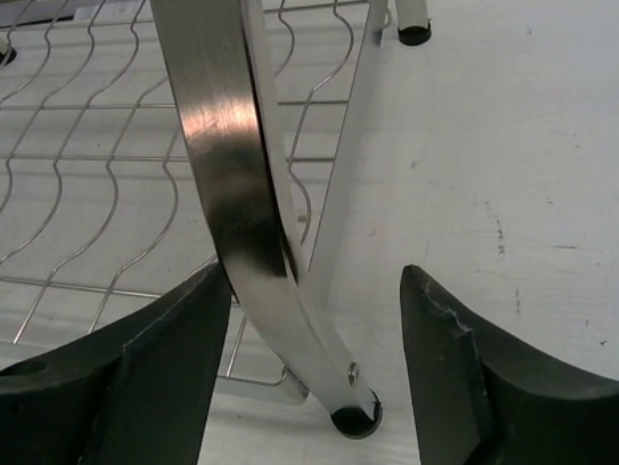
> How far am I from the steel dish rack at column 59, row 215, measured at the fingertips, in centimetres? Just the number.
26.8
